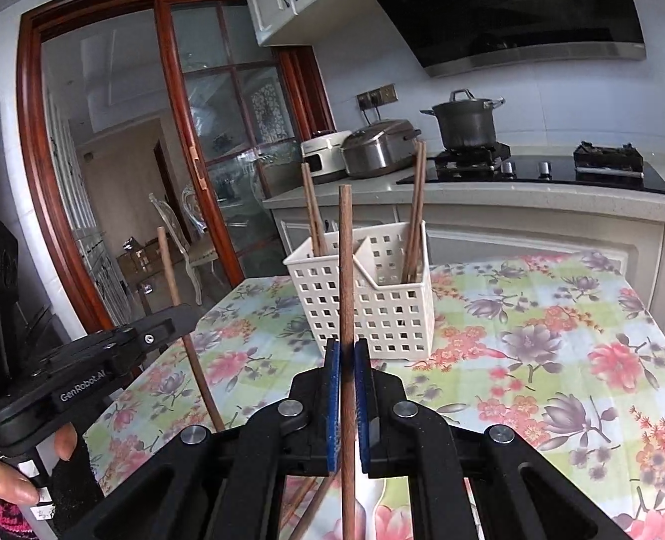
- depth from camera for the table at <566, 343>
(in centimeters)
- 28.1 cm, roughly.
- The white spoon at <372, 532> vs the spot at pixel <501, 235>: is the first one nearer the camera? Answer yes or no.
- Yes
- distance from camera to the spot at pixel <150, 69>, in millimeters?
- 2884 mm.
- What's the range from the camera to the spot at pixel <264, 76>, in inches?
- It's about 58.6 in away.
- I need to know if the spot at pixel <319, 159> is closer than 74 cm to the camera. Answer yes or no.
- No
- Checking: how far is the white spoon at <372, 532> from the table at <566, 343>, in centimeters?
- Roughly 29.6 cm.
